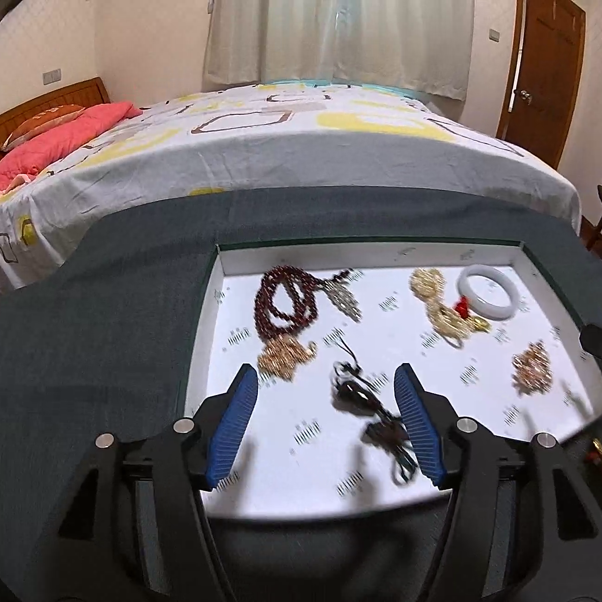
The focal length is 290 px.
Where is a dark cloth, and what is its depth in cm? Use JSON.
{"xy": [85, 352], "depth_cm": 18.3}
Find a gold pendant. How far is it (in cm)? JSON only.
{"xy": [281, 356], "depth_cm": 19.3}
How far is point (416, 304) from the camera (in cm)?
23.8
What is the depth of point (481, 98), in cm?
140.6
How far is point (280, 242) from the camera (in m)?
0.243
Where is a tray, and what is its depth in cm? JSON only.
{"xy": [304, 462], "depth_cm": 14.7}
